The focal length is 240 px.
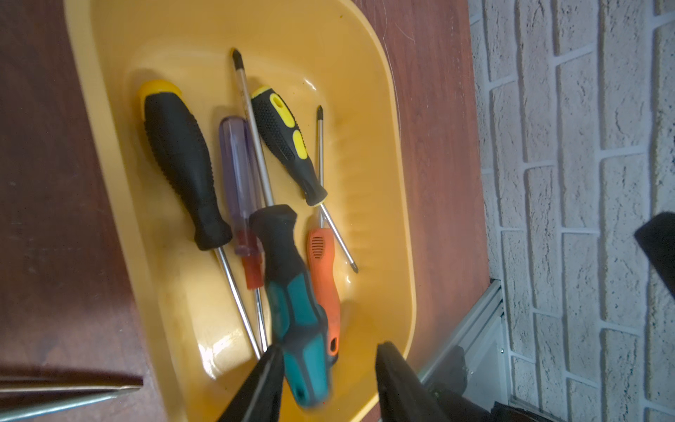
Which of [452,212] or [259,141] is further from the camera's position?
[452,212]

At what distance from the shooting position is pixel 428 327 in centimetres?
33.3

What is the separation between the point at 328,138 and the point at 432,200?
0.198 m

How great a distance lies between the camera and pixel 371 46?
15.9cm

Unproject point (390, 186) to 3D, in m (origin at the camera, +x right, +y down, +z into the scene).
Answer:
(0.045, -0.023, 0.185)

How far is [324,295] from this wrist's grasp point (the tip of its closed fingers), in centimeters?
8.9

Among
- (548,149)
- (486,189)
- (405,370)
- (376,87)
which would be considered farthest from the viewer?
(486,189)

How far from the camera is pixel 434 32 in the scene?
0.337 metres

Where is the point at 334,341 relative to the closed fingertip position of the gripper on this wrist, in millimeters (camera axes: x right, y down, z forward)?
(2, 40, 88)

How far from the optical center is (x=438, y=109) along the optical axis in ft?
1.130

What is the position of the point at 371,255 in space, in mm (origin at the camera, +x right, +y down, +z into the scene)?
(34, 31, 208)

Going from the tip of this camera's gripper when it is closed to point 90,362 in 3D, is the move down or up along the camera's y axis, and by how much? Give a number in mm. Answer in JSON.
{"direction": "down", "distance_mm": 20}

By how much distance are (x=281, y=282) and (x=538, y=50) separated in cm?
52.3

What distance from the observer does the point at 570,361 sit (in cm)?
44.5

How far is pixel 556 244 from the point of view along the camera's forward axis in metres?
0.420

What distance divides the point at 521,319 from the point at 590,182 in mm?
280

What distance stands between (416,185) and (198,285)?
26.4 cm

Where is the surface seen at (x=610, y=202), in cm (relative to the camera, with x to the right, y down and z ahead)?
(42.6, -2.2, 36.0)

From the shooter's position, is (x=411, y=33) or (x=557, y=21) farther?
(x=557, y=21)

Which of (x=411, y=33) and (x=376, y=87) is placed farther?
(x=411, y=33)

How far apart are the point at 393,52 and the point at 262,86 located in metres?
0.186

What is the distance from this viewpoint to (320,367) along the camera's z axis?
0.111 meters

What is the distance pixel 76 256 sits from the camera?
119 millimetres

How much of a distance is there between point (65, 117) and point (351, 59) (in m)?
0.166

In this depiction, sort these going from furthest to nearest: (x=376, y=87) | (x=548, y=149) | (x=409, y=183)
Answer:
(x=548, y=149)
(x=409, y=183)
(x=376, y=87)

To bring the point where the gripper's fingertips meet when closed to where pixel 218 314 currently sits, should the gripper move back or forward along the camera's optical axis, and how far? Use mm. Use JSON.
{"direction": "forward", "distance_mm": 62}

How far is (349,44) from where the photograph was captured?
0.161 m
